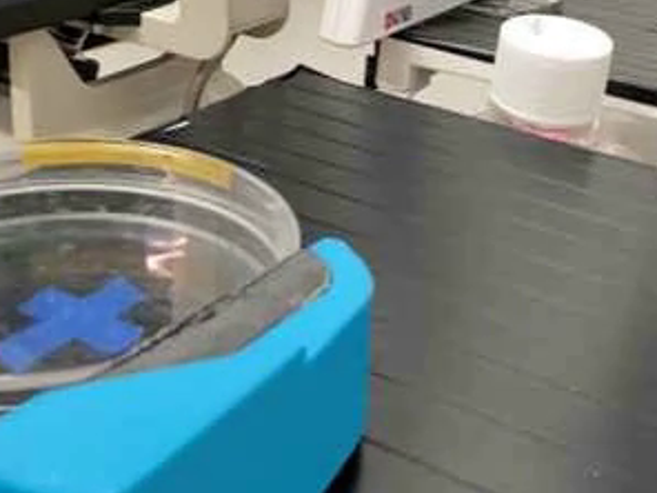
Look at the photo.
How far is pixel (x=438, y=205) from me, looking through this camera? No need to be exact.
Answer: ~0.27m
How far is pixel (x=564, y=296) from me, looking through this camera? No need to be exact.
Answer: ~0.23m
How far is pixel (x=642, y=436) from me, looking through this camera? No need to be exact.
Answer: ~0.19m
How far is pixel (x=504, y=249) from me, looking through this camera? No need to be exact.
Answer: ~0.25m
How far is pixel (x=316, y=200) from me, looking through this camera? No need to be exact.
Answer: ~0.27m
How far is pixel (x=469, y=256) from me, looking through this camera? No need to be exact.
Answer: ~0.24m
